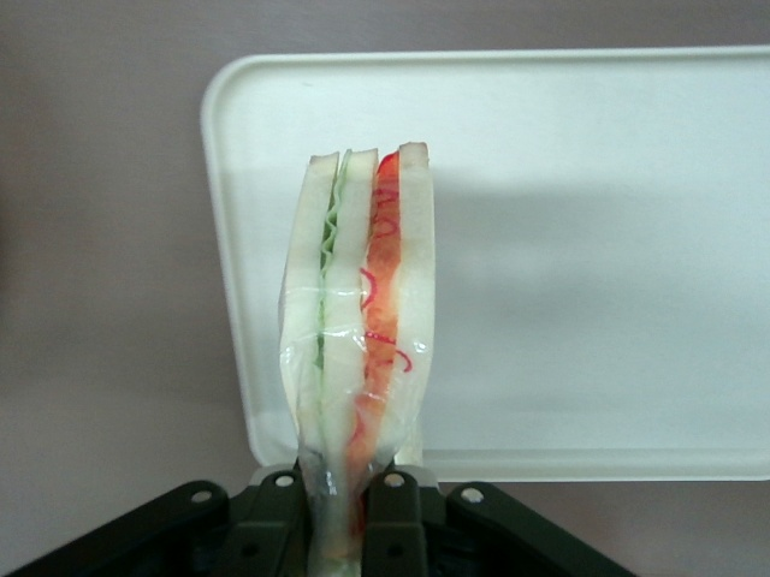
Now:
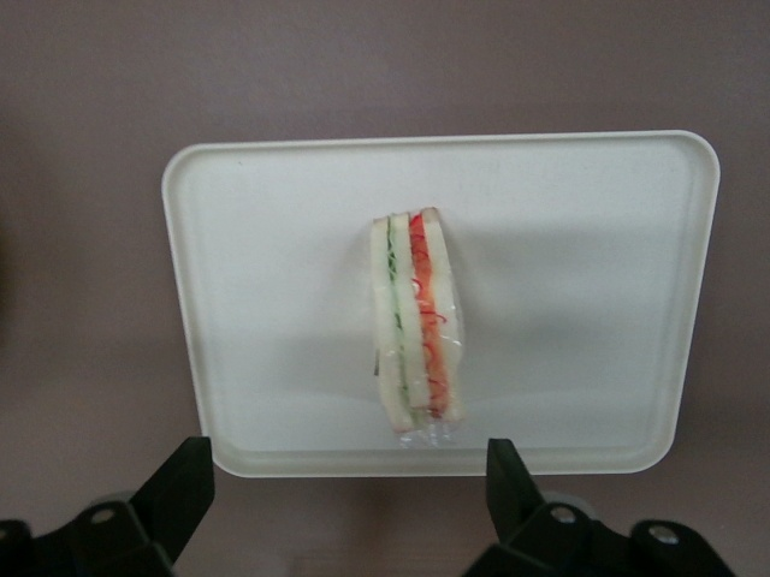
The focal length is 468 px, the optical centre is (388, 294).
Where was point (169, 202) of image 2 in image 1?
[212, 135]
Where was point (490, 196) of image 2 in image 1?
[631, 135]
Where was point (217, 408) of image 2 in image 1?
[265, 397]
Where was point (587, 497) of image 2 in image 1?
[698, 501]
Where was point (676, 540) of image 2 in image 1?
on the gripper
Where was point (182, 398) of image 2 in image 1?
[222, 385]
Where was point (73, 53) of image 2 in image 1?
out of view
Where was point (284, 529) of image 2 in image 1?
hidden
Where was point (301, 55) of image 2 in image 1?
out of view
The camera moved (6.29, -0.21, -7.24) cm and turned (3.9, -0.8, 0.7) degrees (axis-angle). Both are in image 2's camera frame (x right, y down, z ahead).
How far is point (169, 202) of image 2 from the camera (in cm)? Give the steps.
In image 1: (212, 135)
Lens distortion: small
With the camera's turn undone = (212, 135) rotated by (-3.9, 0.8, -0.7) degrees = (221, 173)
Shift in x = 221 - 169 = 52 px
Pixels from centre = 221 - 388 = -167 px
Depth = (focal length × move right - pixels from centre × move ahead) / shift = (468 × 6.29 - (-167) × (-7.24)) / 52 = (2943.72 - 1209.08) / 52 = 1734.64 / 52 = 33.4 cm
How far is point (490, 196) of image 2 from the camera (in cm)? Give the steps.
In image 1: (631, 135)
Lens distortion: small
With the camera's turn undone = (631, 135) rotated by (-3.9, 0.8, -0.7) degrees = (632, 166)
Shift in x = 632 - 490 = 142 px
Pixels from centre = 632 - 388 = 244 px
Depth = (focal length × move right - pixels from centre × move ahead) / shift = (468 × 6.29 - 244 × (-7.24)) / 142 = (2943.72 - (-1766.56)) / 142 = 4710.28 / 142 = 33.2 cm
